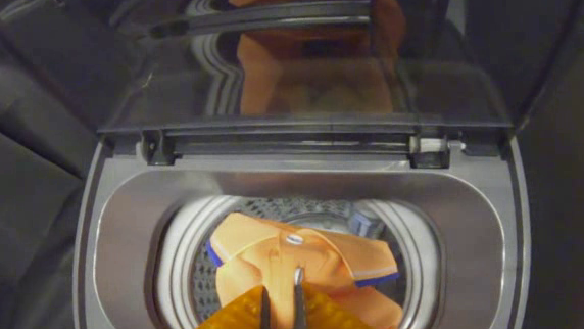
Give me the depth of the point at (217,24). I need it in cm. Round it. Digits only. 15
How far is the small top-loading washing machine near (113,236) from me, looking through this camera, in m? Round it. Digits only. 0.27
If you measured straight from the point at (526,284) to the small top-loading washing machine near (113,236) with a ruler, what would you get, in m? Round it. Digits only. 0.35
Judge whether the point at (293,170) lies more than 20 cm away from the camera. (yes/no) yes
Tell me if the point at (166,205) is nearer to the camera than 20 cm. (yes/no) no
